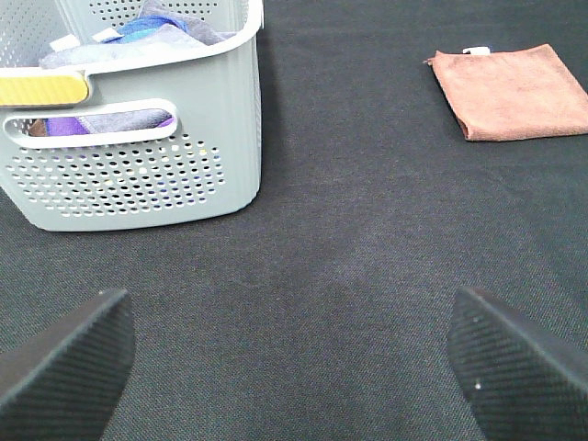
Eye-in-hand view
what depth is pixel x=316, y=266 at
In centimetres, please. Close to 39.7 centimetres.
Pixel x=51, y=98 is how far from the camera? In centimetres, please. It's about 28.8 centimetres away.
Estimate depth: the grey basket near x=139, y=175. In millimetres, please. Approximately 365 millimetres.
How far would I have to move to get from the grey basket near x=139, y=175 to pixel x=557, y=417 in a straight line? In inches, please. Close to 13.3 inches.
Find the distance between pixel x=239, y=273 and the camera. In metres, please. Its depth is about 0.395 metres.
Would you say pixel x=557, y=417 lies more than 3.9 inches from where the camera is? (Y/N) N
